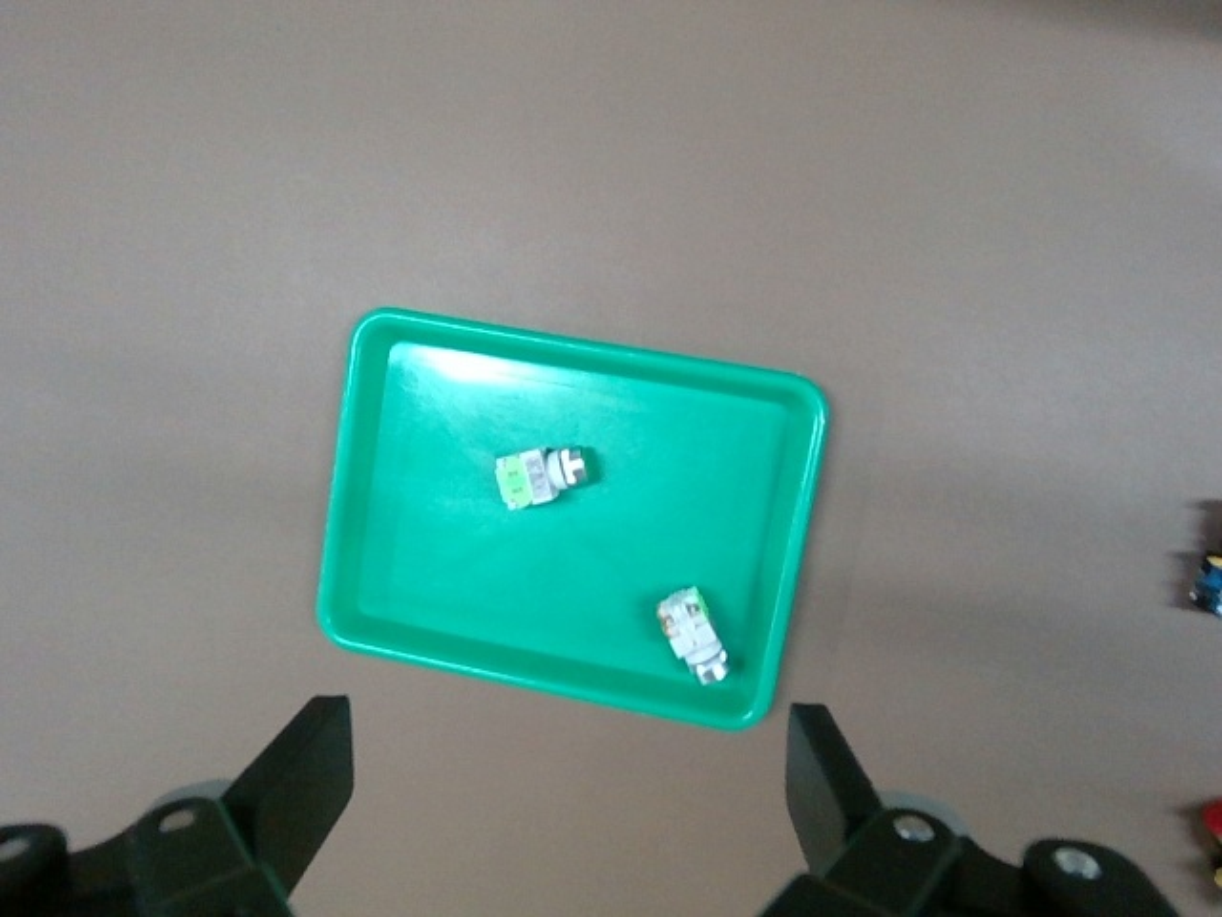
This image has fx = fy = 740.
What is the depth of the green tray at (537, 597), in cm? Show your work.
Real span ≈ 33.8 cm
Edges: (334, 480), (801, 558)
Span in the image = √((801 − 334)² + (558 − 480)²) = 473 px
Distance = focal length × real span ÷ span in the image = 740 × 33.8 ÷ 473 = 52.9 cm
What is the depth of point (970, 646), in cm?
52.5
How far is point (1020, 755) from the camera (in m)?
0.53
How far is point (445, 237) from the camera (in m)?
0.53
